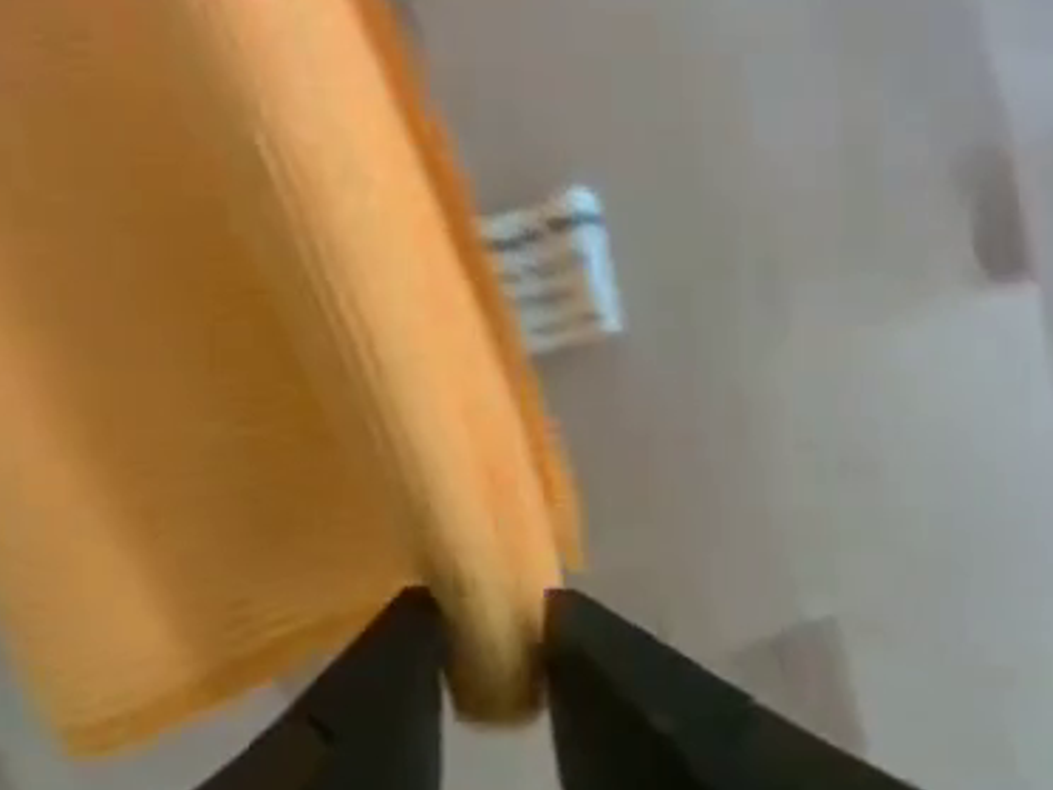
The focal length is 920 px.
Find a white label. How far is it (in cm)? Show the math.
Location: (550, 261)
Edge pixels: (536, 205), (585, 341)
Apparent span = sqrt((585 - 536)^2 + (341 - 205)^2) = 145 px
Real span: about 2.3 cm
Distance from the camera = focal length * real span / apparent span = 920 * 2.3 / 145 = 14.6 cm
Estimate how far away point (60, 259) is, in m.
0.128
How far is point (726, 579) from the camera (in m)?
0.156
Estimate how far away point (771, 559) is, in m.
0.156
